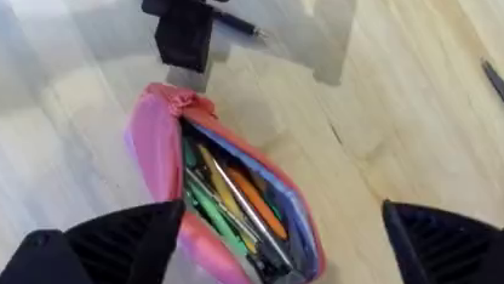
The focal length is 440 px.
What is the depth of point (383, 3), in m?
0.515
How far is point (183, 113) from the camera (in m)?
0.347
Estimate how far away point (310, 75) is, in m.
0.480
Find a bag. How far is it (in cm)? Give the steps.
Pixel: (202, 166)
Edge pixels: (133, 114), (306, 282)
Size in pixels = √((306 − 133)² + (282 − 114)²) = 241 px
Real size ≈ 21.6 cm
Depth = focal length × real size ÷ size in pixels = 440 × 21.6 ÷ 241 = 39.4 cm
